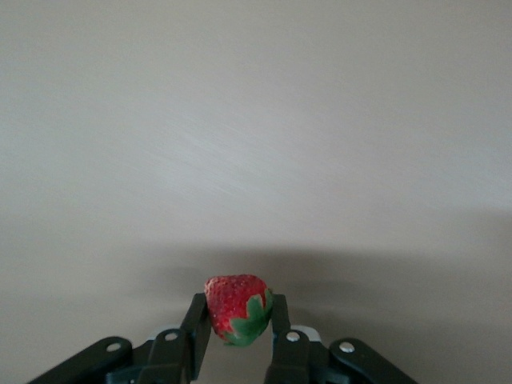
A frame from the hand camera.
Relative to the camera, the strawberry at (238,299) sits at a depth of 5.3 in.
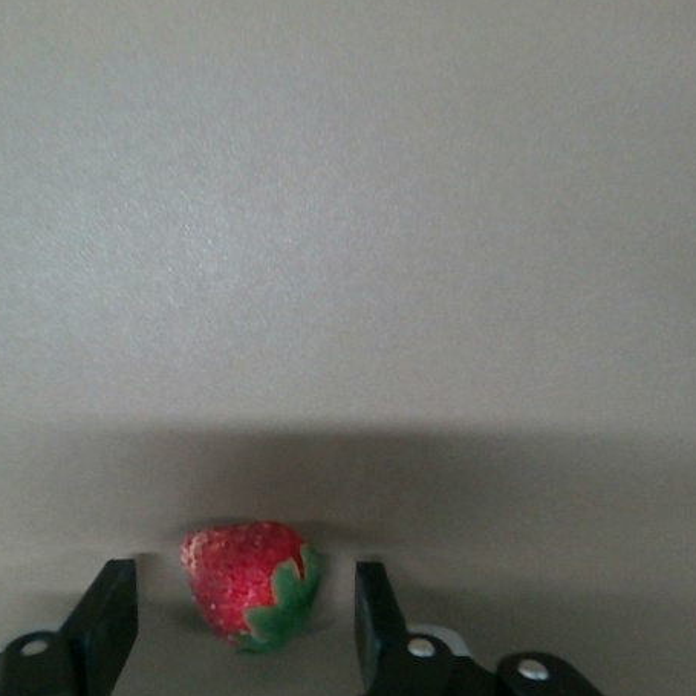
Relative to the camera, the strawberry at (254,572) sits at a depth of 5.6 in.
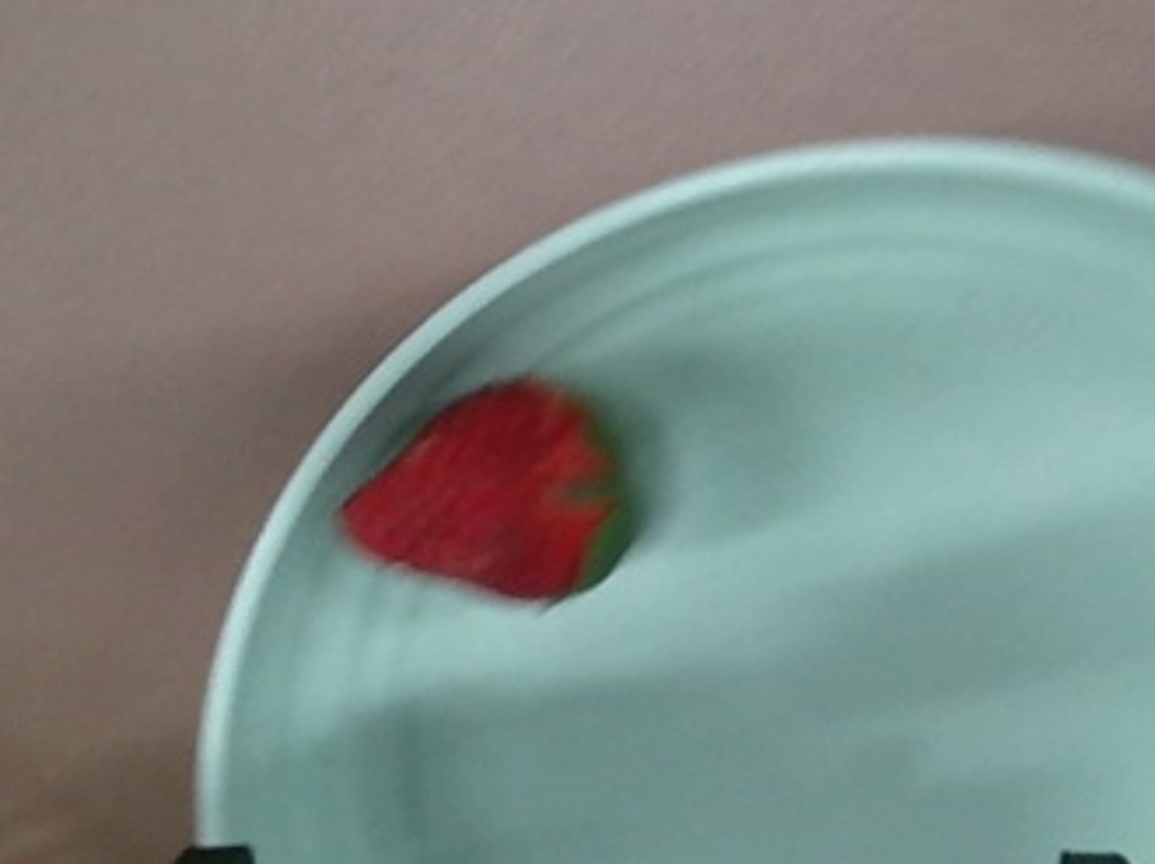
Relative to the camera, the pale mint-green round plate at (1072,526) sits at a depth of 8.2 in.
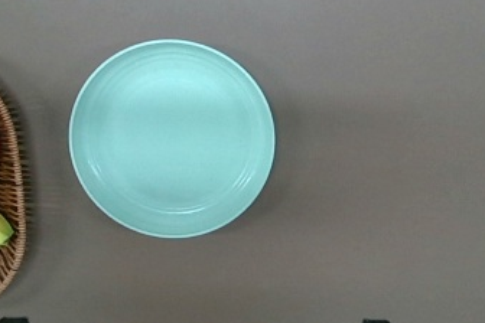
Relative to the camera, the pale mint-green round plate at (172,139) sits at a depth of 22.1 in.
